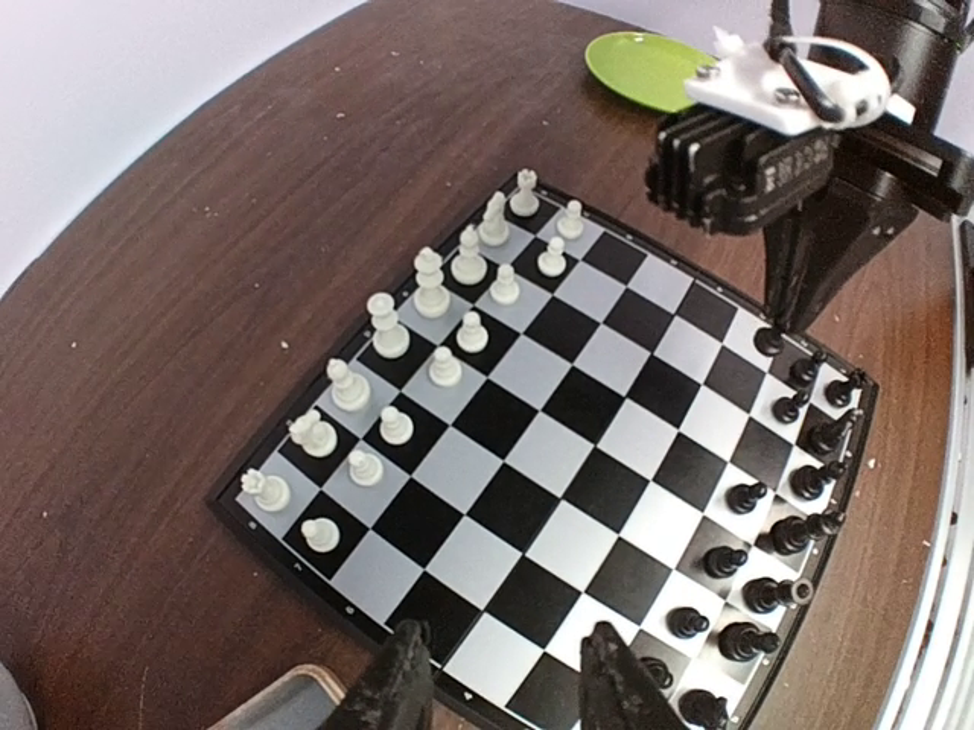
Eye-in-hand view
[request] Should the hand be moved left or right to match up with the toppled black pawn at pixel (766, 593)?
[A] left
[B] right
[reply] [B]
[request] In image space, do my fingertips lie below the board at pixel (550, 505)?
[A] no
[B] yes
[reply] [B]
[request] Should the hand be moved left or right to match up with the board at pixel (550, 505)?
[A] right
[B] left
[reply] [A]
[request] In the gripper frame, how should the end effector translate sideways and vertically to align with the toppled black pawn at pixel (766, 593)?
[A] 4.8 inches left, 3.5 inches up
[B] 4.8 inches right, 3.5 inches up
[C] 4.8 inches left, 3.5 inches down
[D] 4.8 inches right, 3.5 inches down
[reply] [D]
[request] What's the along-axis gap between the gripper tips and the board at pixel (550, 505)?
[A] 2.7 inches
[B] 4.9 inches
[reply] [B]
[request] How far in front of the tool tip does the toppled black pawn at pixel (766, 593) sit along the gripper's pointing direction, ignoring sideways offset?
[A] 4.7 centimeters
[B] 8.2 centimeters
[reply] [B]
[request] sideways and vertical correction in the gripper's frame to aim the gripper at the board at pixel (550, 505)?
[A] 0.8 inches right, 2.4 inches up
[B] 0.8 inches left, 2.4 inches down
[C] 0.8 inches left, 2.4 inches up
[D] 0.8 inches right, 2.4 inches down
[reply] [D]
